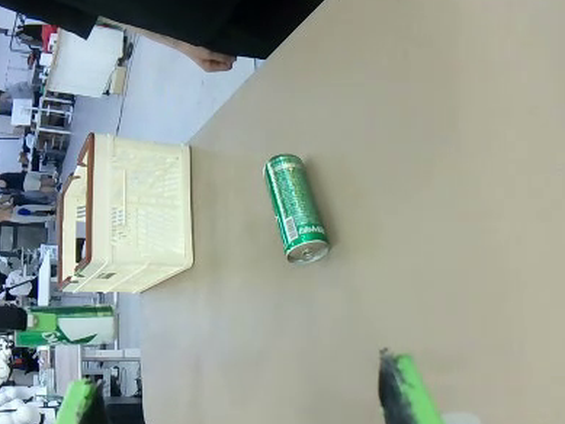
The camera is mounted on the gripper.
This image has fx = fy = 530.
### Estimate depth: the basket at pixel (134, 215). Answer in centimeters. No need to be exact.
Around 85 cm

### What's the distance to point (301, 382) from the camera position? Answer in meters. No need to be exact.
Around 0.65 m

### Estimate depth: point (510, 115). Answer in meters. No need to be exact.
Around 0.43 m

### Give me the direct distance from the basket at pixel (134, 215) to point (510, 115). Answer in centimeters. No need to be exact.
Around 62 cm

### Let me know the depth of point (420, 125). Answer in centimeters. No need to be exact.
Around 51 cm

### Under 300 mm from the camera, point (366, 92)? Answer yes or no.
No

